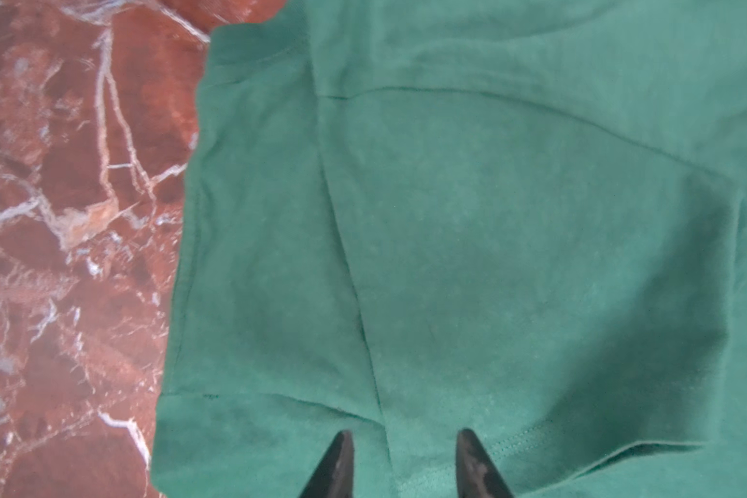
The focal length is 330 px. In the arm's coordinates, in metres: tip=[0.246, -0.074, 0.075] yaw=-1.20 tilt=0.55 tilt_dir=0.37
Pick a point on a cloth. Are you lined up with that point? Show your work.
Cloth: at (500, 178)
Spot straight below the gripper: (401, 387)
Gap right in the picture ≈ 0.052 m
Gap up in the picture ≈ 0.098 m
Picture right, in the arm's axes = (cos(yaw), sin(yaw)) = (cos(-1.20), sin(-1.20)) = (0.362, -0.932)
Picture up, in the arm's axes = (-sin(yaw), cos(yaw)) = (0.932, 0.362)
Move = gap right * picture right + gap up * picture up = 0.052 * (0.362, -0.932) + 0.098 * (0.932, 0.362) = (0.110, -0.013) m
Target = tip + move = (0.246, -0.074) + (0.110, -0.013) = (0.356, -0.087) m
Distance to move = sqrt(0.110^2 + (-0.013)^2) = 0.111 m
Lined up (within 0.02 m)? 0.111 >= 0.02, so no
